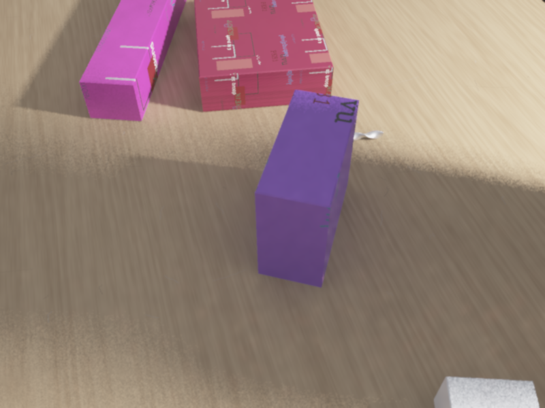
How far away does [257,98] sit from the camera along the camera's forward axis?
48.0cm

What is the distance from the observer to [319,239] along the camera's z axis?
333 mm

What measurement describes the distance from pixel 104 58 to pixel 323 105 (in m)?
0.21

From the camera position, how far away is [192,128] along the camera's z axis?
47.2 centimetres

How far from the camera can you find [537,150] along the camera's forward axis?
1.487ft

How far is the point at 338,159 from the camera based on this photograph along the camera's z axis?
0.33 m

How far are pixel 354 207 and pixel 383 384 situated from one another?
0.437 feet

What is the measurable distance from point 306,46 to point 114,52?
0.16m

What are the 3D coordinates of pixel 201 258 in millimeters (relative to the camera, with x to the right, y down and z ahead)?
(-48, 37, 387)

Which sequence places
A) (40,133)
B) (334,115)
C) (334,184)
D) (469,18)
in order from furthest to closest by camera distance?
1. (469,18)
2. (40,133)
3. (334,115)
4. (334,184)

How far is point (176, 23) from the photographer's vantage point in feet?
1.85

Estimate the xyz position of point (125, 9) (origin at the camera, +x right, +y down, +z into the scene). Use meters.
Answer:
(-0.132, -0.175, 0.518)

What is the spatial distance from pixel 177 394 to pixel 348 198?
183 mm

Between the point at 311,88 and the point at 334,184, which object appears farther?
the point at 311,88

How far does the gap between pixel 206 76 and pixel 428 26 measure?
245 mm

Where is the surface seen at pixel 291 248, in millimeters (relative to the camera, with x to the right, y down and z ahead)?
(12, 27, 347)

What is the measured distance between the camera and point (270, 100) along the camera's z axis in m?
0.48

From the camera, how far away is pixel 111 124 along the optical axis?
1.560 ft

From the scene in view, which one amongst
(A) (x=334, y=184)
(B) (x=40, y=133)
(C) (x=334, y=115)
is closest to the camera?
(A) (x=334, y=184)

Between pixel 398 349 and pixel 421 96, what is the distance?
243 mm

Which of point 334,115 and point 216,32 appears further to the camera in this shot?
point 216,32

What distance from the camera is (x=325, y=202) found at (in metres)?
0.31

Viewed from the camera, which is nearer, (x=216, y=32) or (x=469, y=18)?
(x=216, y=32)
